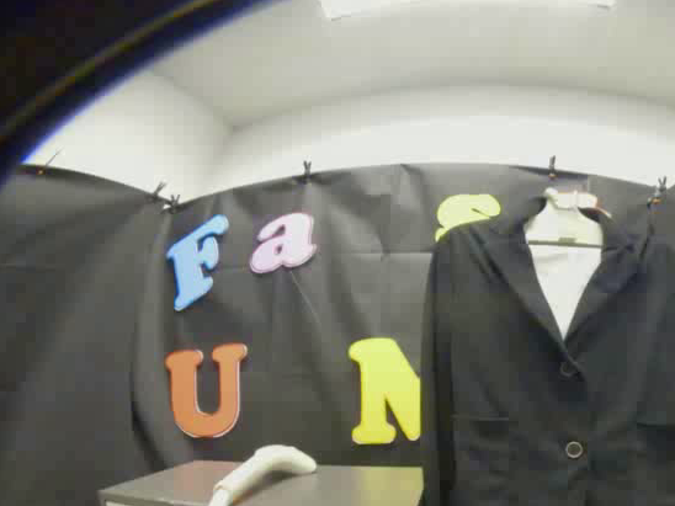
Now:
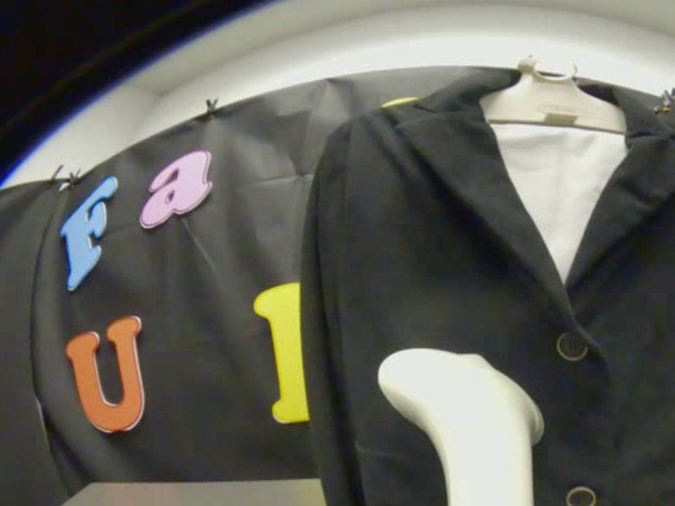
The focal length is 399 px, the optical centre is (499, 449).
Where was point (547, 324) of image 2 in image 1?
[555, 357]
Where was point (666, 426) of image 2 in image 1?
[620, 410]
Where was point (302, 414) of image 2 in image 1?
[378, 435]
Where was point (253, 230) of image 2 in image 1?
[350, 292]
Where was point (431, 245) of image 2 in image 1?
[500, 317]
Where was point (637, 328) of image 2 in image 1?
[602, 360]
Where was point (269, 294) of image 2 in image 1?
[361, 344]
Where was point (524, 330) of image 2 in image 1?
[542, 360]
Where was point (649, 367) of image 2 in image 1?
[609, 380]
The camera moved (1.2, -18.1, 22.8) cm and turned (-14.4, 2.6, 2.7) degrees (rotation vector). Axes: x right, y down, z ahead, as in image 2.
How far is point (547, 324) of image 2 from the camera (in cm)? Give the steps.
Same point in image 1: (555, 357)
Lens distortion: too large to triangulate
Depth by eye ≈ 25.6 cm
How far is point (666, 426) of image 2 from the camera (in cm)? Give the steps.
Same point in image 1: (620, 410)
Lens distortion: too large to triangulate
Depth by eye ≈ 27.9 cm
